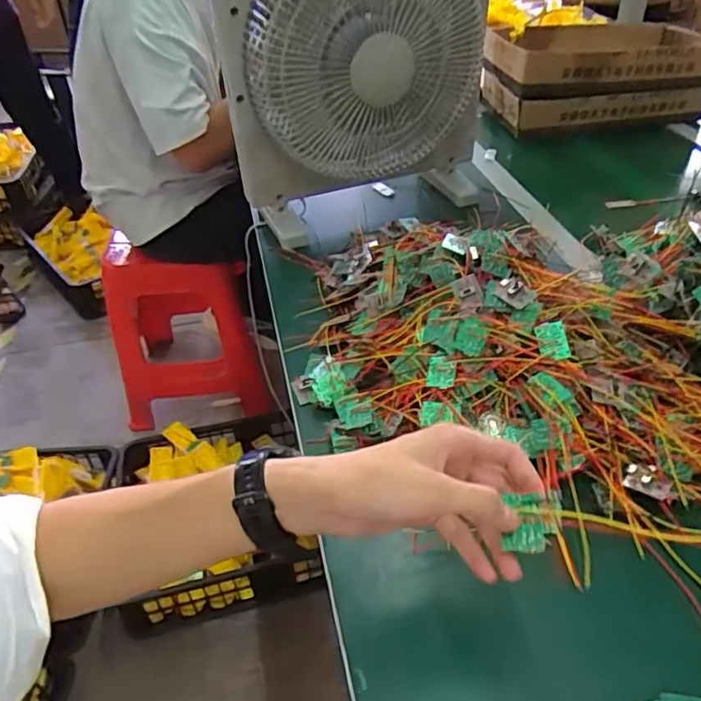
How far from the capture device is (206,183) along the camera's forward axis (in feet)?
4.120

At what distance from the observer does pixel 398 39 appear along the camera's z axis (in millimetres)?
750

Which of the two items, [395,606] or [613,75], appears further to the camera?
[613,75]

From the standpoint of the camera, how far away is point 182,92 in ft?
3.575

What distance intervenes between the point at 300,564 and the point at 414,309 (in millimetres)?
753

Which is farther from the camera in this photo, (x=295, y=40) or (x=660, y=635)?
(x=295, y=40)

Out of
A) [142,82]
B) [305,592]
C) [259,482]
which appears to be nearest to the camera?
[259,482]

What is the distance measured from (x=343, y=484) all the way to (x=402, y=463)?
3.8cm

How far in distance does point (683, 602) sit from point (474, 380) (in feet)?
0.795

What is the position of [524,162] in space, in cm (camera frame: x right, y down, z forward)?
(36.0, -38.6, 119.7)

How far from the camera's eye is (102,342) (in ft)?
6.419

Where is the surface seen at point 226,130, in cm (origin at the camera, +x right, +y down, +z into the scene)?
(-22.3, -40.6, 111.8)

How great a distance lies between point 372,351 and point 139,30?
0.802m

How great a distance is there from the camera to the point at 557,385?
1.711 ft

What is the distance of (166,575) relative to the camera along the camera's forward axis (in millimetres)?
418

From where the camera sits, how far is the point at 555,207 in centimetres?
120.0

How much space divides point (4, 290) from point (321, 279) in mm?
1793

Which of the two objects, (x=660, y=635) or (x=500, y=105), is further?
(x=500, y=105)

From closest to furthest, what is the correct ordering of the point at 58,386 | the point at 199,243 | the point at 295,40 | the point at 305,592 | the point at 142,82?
the point at 295,40
the point at 142,82
the point at 305,592
the point at 199,243
the point at 58,386

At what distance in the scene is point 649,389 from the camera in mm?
543

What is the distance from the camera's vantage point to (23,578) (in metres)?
0.379

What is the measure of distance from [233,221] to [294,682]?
0.940m

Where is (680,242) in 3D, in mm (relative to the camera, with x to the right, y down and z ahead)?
(331, -108, 573)
